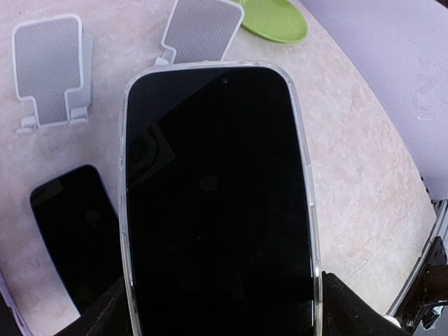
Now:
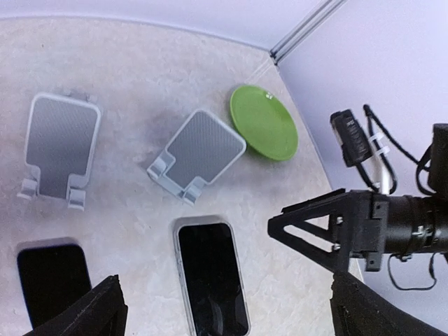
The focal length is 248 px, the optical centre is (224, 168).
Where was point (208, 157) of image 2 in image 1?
[209, 35]
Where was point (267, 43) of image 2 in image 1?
out of view
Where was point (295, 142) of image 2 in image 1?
[304, 26]
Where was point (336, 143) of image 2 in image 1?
[349, 26]
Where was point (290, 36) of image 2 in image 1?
out of view
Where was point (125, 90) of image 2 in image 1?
[111, 16]
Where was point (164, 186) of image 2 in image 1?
hidden
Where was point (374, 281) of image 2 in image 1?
[426, 167]
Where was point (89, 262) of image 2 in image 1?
[107, 182]
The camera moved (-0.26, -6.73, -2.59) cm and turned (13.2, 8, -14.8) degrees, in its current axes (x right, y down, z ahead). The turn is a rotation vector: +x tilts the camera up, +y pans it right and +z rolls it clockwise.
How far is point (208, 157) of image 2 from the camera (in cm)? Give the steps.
Same point in image 1: (209, 35)
Lens distortion: too large to triangulate
Depth by eye ~ 25.9 cm
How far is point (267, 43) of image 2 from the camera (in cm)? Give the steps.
Same point in image 1: out of view, so can't triangulate
Depth by eye ~ 58.9 cm
